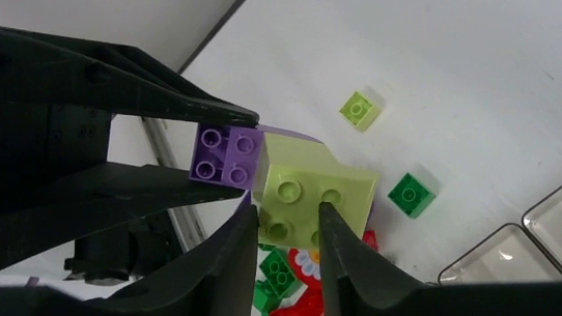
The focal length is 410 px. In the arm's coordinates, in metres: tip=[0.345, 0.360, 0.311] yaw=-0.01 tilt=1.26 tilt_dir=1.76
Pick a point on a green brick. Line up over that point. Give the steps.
Green brick: pixel (410, 195)
Going straight down, the gripper lands at: (301, 216)
Error right in the image: about -0.034 m, after correcting for the viewing angle (in raw pixels, the point is right of the landing spot)
Error up in the image: about 0.067 m
Image right, in the arm's axes = (cos(yaw), sin(yaw)) = (cos(-0.01), sin(-0.01)) = (1.000, -0.010)
Image up, in the arm's axes = (-sin(yaw), cos(yaw)) = (0.010, 1.000)
Move = error right * image right + error up * image up = -0.034 * (1.000, -0.010) + 0.067 * (0.010, 1.000) = (-0.033, 0.067) m
New position = tip + move = (0.345, 0.360) + (-0.033, 0.067) = (0.312, 0.427) m
Distance to move = sqrt((-0.033)^2 + 0.067^2) = 0.075 m
Lined up to begin with (within 0.02 m)? 0.075 >= 0.02, so no
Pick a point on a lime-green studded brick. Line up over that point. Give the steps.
Lime-green studded brick: pixel (359, 110)
Going straight down, the gripper lands at: (301, 216)
Error right in the image: about -0.082 m, after correcting for the viewing angle (in raw pixels, the point is right of the landing spot)
Error up in the image: about 0.170 m
Image right, in the arm's axes = (cos(yaw), sin(yaw)) = (cos(-0.01), sin(-0.01)) = (1.000, -0.010)
Image up, in the arm's axes = (-sin(yaw), cos(yaw)) = (0.010, 1.000)
Move = error right * image right + error up * image up = -0.082 * (1.000, -0.010) + 0.170 * (0.010, 1.000) = (-0.080, 0.171) m
New position = tip + move = (0.345, 0.360) + (-0.080, 0.171) = (0.265, 0.531) m
Distance to move = sqrt((-0.080)^2 + 0.171^2) = 0.189 m
Lined up to begin with (within 0.02 m)? 0.189 >= 0.02, so no
